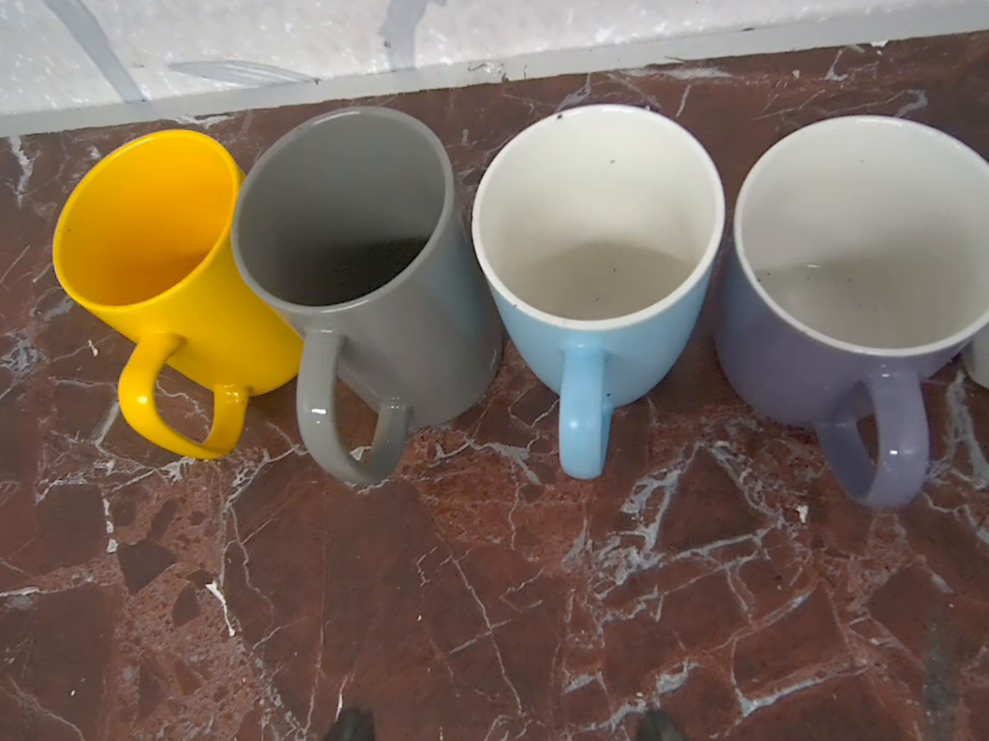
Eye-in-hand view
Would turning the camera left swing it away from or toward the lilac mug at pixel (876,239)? away from
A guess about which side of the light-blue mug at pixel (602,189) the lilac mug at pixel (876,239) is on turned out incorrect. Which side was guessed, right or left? left
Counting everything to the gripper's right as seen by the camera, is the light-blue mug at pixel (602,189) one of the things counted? yes
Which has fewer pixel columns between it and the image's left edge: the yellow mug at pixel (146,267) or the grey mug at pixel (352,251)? the yellow mug
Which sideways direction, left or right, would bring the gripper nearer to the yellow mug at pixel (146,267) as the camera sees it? left
